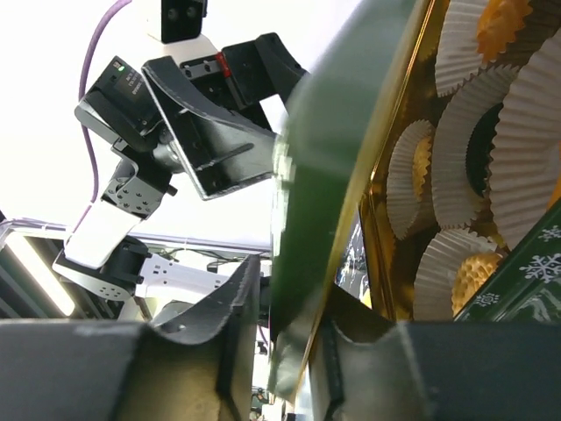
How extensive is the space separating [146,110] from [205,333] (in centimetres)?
29.6

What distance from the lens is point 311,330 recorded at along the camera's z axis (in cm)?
9.7

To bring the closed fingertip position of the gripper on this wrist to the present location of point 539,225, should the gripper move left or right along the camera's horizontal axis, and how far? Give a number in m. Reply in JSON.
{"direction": "right", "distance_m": 0.065}

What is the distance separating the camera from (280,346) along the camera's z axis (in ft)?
0.34

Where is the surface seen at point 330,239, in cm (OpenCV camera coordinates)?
(1.0, 0.6, 7.6)

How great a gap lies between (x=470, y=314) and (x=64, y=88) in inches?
33.56

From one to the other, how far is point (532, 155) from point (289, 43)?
532 mm

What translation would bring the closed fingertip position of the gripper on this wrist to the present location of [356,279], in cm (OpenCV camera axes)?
(9.8, 6.7, 30.8)

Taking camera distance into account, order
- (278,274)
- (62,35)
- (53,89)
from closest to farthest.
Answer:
1. (278,274)
2. (62,35)
3. (53,89)

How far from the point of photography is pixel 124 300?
0.56 meters

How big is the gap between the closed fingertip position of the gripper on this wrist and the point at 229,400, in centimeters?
7.5

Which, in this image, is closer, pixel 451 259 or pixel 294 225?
pixel 294 225

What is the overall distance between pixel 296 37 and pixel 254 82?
0.33 meters

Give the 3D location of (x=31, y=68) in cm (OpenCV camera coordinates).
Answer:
(-51.6, -29.7, 69.5)

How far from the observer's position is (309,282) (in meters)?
0.09

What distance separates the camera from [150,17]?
259mm

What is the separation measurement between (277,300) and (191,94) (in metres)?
0.18

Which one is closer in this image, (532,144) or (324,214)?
(324,214)

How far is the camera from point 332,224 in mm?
74

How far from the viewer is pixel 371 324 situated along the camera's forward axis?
0.07m

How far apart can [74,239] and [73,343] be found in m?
0.51

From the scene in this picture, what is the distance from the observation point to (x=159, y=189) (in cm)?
36.4

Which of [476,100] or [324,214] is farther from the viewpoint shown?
[476,100]

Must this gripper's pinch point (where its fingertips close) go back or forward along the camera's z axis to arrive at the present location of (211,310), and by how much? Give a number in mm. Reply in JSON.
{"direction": "back", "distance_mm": 65}

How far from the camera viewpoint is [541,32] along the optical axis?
0.14 metres

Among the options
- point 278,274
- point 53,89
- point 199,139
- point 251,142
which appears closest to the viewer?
point 278,274

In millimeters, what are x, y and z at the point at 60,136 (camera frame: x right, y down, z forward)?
(-536, -186, 813)
